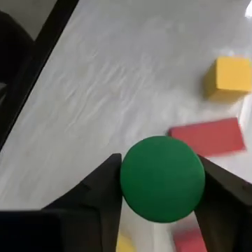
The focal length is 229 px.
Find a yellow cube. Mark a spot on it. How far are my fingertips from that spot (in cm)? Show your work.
Where the fingertips would meet: pixel (153, 164), depth ≈ 10.9 cm
Yellow cube: pixel (229, 75), depth ≈ 18.9 cm
Forward = object depth - fingertip depth = 18.9 - 10.9 = 8.0 cm
Right of the fingertips ≈ 7.1 cm
Down from the fingertips ≈ -6.0 cm
Distance = sqrt(forward^2 + right^2 + down^2) = sqrt(8.0^2 + 7.1^2 + (-6.0)^2) = 12.3 cm
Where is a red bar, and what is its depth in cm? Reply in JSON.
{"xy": [208, 136], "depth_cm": 19.3}
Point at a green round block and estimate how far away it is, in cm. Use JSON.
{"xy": [161, 178], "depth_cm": 7.6}
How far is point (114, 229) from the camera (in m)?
0.08
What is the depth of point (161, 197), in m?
0.07
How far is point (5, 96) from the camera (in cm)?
21.3
